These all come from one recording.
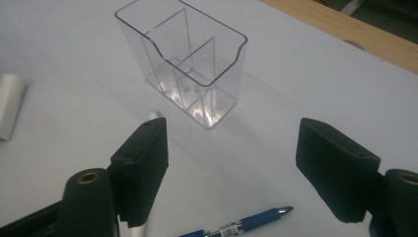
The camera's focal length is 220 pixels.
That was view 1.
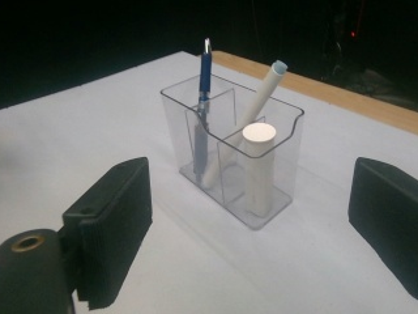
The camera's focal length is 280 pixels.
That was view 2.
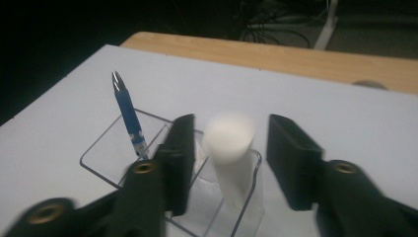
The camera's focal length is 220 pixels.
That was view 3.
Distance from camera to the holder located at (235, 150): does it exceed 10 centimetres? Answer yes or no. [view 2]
yes

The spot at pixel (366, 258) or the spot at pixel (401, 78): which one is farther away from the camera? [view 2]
the spot at pixel (401, 78)

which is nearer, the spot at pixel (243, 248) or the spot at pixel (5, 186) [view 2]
the spot at pixel (243, 248)

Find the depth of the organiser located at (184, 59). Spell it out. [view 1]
twenty-eight centimetres

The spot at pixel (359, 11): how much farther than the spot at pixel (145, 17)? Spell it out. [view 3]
thirty-six centimetres

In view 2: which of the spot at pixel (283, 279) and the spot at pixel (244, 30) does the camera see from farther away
the spot at pixel (244, 30)

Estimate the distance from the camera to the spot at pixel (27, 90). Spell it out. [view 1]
thirty centimetres

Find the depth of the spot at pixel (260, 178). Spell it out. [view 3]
twenty-three centimetres

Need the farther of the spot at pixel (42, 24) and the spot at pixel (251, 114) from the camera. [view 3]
the spot at pixel (42, 24)

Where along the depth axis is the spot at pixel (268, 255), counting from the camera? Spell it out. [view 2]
twenty-four centimetres

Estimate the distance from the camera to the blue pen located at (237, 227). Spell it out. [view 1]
twenty centimetres

